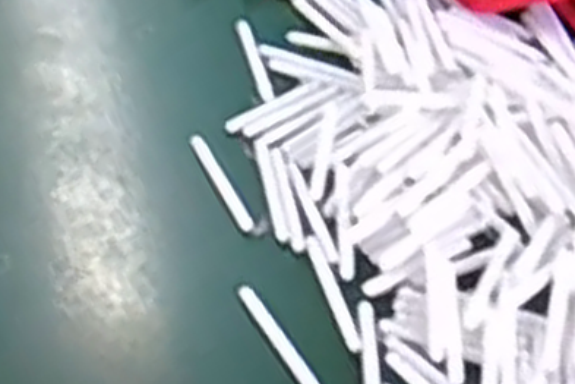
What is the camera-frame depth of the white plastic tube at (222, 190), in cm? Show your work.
Edges: (192, 135), (251, 234)
Physical size parallel to the image plane ≈ 5.6 cm
Size in pixels = √((251 − 192)² + (234 − 135)²) = 115 px
Focal length ≈ 1130 px
Depth = focal length × physical size ÷ size in pixels = 1130 × 5.6 ÷ 115 = 55.0 cm
